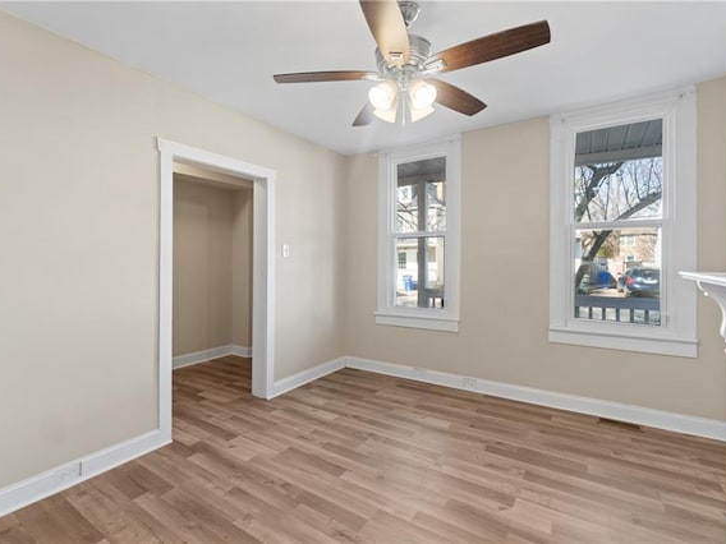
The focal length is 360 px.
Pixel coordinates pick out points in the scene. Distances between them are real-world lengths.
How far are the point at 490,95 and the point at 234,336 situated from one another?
444 cm

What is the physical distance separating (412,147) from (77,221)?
3.19 meters

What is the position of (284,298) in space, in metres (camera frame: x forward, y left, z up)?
(3.70, 0.82, -0.27)

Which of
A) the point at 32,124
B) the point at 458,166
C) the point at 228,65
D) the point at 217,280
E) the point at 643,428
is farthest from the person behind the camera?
the point at 217,280

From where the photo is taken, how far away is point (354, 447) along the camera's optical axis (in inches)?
101

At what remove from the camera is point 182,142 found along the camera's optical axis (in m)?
2.69

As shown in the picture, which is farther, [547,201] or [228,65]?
[547,201]

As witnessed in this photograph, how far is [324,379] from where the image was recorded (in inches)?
159

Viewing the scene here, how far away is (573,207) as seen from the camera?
325 centimetres

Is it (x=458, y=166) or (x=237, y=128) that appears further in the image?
(x=458, y=166)

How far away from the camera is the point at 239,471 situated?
7.36 feet

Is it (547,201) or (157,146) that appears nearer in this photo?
(157,146)

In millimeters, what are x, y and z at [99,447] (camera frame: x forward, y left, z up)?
(2237, 1677, -1116)

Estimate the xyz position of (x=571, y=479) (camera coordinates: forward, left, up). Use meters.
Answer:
(2.20, -1.27, -1.26)

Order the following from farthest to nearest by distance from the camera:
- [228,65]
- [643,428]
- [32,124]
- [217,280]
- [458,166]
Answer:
[217,280] > [458,166] > [643,428] > [228,65] > [32,124]

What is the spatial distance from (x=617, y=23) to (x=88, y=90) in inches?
123

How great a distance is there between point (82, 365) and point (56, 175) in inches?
45.1

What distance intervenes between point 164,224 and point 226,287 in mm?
2803

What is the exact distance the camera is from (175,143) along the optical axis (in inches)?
104

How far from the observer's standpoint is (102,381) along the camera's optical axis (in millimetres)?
2259

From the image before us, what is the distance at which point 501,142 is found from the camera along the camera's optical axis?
3.53 m

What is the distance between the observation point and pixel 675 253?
284 cm

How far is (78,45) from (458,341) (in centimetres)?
383
